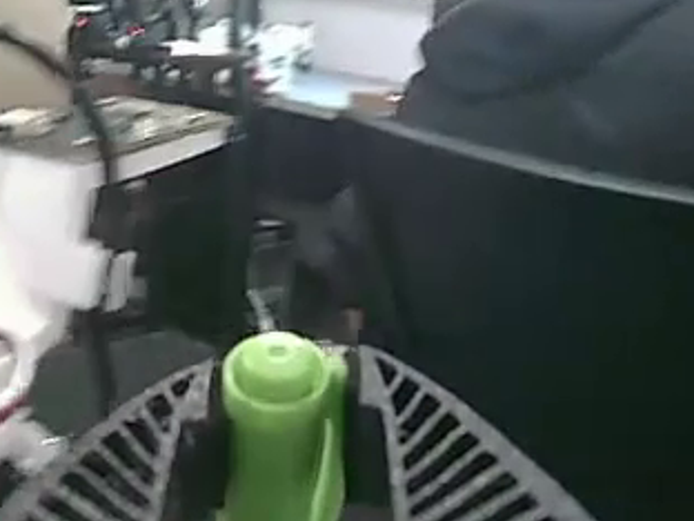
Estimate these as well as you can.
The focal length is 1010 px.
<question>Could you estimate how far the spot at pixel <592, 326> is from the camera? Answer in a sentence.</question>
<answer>The spot at pixel <592, 326> lies at roughly 0.687 meters from the camera.</answer>
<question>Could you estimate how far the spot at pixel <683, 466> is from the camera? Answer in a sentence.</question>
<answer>The spot at pixel <683, 466> lies at roughly 0.688 meters from the camera.</answer>
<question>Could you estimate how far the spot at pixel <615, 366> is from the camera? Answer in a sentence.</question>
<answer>The spot at pixel <615, 366> lies at roughly 0.690 meters from the camera.</answer>
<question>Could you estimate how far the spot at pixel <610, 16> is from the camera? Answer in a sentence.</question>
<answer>The spot at pixel <610, 16> lies at roughly 0.720 meters from the camera.</answer>
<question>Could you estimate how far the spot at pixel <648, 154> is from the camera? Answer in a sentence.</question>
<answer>The spot at pixel <648, 154> lies at roughly 0.688 meters from the camera.</answer>
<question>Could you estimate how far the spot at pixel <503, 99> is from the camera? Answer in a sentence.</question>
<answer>The spot at pixel <503, 99> lies at roughly 0.771 meters from the camera.</answer>
